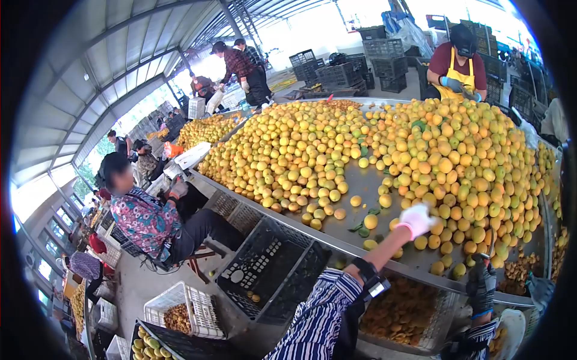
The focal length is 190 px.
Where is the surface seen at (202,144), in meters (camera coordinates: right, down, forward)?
(-0.891, -0.401, 1.611)

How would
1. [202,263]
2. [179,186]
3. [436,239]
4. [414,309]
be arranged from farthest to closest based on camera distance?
[202,263]
[179,186]
[414,309]
[436,239]

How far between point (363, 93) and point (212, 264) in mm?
2585

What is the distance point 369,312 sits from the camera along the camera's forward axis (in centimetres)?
63.3

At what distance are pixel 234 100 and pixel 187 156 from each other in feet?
7.638

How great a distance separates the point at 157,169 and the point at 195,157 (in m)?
1.497

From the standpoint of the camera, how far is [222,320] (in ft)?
2.787

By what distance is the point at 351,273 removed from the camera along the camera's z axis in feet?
1.076

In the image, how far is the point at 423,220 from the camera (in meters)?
0.351

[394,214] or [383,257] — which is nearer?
[383,257]

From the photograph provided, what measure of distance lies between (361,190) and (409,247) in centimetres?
30.8

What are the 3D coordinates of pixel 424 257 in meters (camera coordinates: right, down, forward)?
(0.400, 0.219, 0.427)

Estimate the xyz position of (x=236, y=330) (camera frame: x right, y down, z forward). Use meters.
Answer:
(-0.331, 0.841, 0.784)

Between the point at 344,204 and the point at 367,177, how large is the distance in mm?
168

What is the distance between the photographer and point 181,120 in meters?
3.170

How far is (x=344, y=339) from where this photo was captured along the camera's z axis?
0.320m

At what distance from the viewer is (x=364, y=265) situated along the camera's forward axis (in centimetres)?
34.6

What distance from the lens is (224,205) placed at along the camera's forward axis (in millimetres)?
1391

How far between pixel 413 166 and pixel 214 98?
256.1 cm

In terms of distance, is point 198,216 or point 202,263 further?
point 202,263

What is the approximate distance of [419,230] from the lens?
343 millimetres

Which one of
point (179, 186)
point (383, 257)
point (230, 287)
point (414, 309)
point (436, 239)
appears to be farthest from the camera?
point (179, 186)
